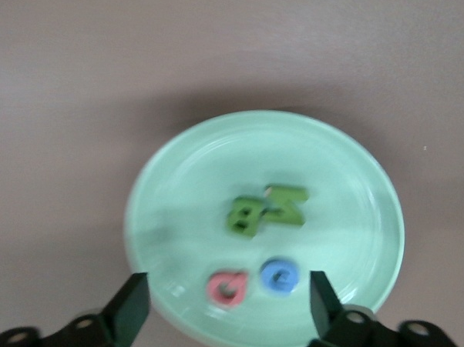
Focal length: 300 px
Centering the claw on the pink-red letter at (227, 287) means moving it 1 centimetre to the left and 5 centimetres down.
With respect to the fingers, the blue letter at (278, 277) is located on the right.
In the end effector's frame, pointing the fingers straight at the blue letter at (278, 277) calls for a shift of 4 centimetres right and 4 centimetres down.
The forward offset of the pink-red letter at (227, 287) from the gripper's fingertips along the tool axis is 8 centimetres.
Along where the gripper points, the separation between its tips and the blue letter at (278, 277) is 7 centimetres.
